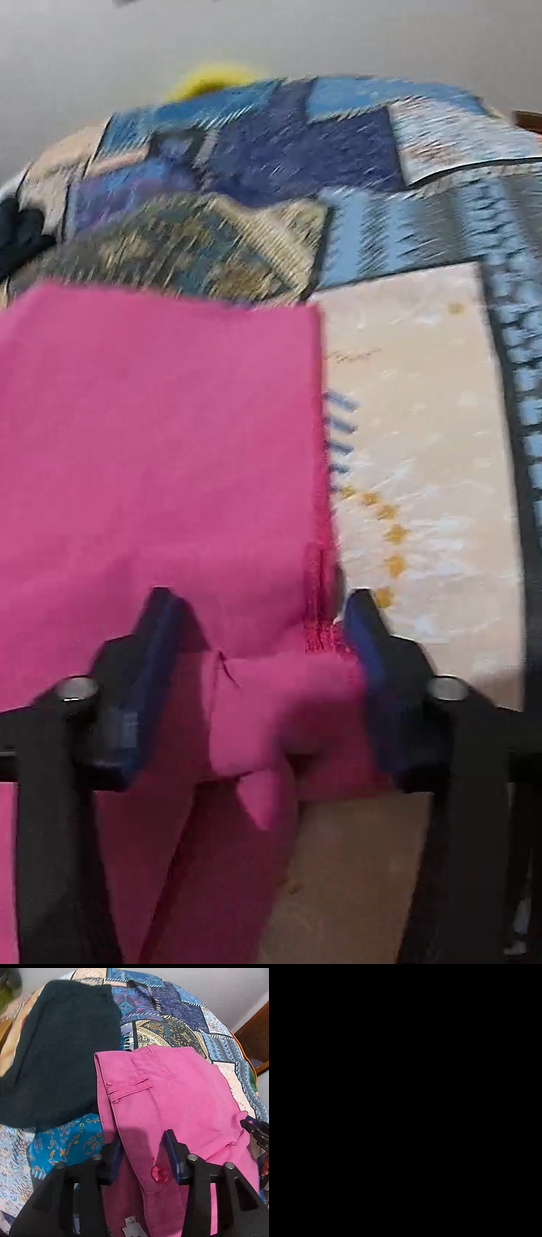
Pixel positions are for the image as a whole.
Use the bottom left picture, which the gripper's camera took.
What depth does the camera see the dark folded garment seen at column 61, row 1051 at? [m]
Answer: 0.16m from the camera.
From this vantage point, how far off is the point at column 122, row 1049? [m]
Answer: Approximately 0.19m.
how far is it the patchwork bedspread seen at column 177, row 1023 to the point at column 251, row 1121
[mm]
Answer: It's about 296mm.
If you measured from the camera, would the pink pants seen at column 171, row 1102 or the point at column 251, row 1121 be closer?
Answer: That would be the pink pants seen at column 171, row 1102.
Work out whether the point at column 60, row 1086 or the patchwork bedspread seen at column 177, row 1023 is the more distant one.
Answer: The patchwork bedspread seen at column 177, row 1023 sits farther back.
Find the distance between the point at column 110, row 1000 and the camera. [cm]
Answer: It's about 21cm away.
